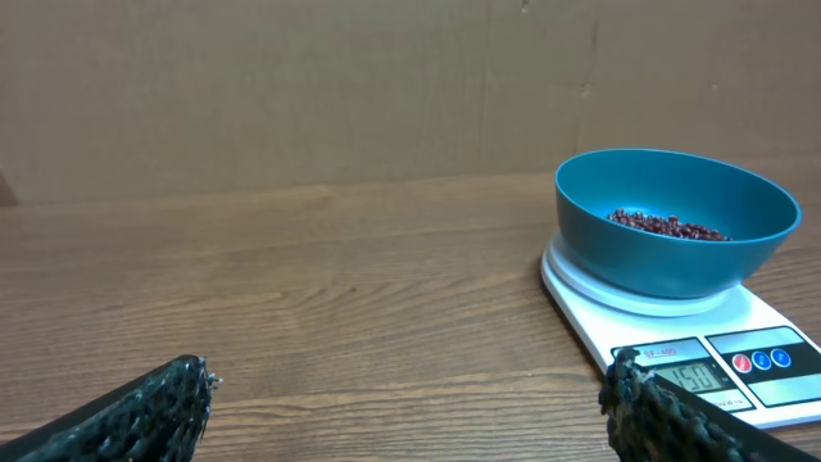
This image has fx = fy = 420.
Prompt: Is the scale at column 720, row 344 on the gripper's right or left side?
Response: Going by the photo, right.

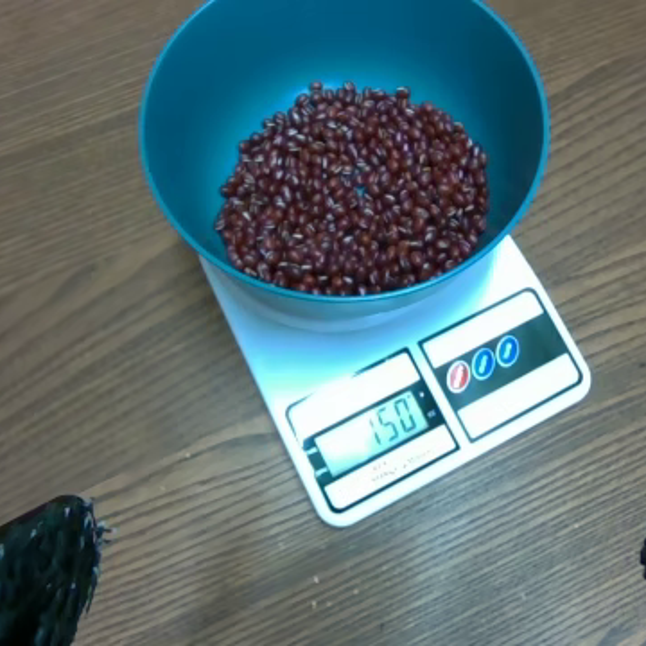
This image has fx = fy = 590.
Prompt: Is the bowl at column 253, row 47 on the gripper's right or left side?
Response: Going by the photo, left.

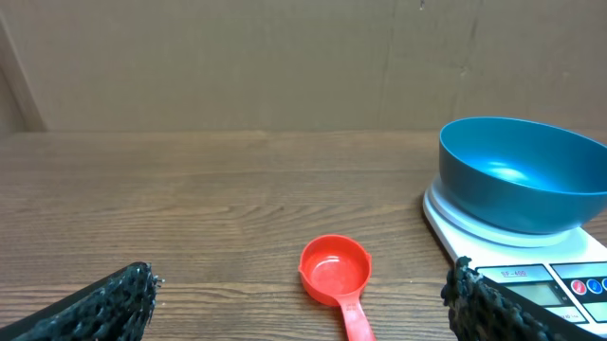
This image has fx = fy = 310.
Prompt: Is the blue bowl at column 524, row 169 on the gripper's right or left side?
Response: Going by the photo, right.

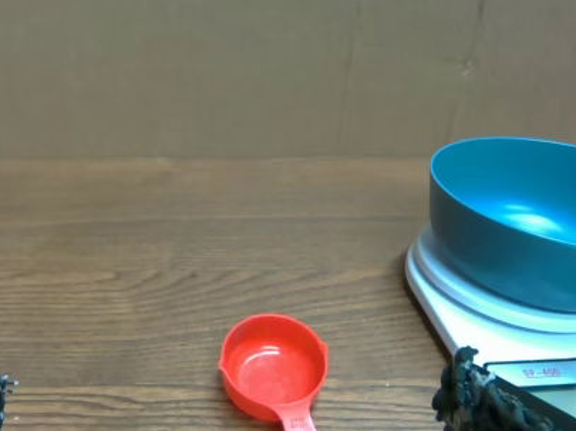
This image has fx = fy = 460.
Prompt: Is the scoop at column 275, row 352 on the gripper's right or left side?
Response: Going by the photo, right.

